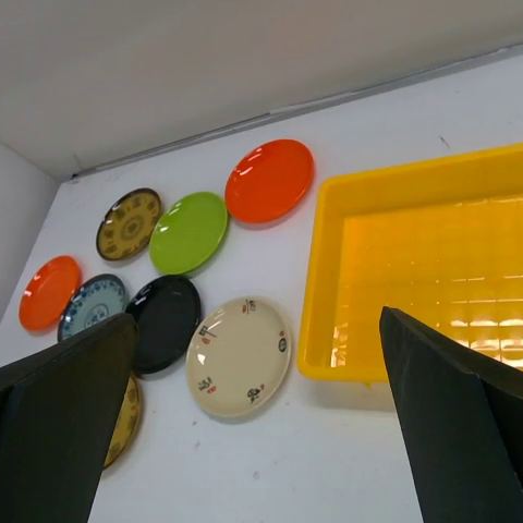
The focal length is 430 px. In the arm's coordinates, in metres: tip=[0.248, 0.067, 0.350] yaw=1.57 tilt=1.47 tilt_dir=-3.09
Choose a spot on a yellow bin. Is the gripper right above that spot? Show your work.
Yellow bin: pixel (491, 244)
Spot straight below the gripper: (433, 461)
Offset right in the image ≈ 0.105 m
Offset up in the image ≈ 0.203 m
Image right, in the arm's axes = (cos(yaw), sin(yaw)) = (cos(1.57), sin(1.57)) = (0.001, 1.000)
Image up, in the arm's axes = (-sin(yaw), cos(yaw)) = (-1.000, 0.001)
Move = offset right × image right + offset up × image up = 0.105 × (0.001, 1.000) + 0.203 × (-1.000, 0.001) = (-0.203, 0.105) m
New position = tip + move = (0.248, 0.067) + (-0.203, 0.105) = (0.045, 0.172) m
Distance to move = √((-0.203)² + 0.105²) = 0.229 m
Lined up (within 0.02 m)? 0.229 ≥ 0.02, so no
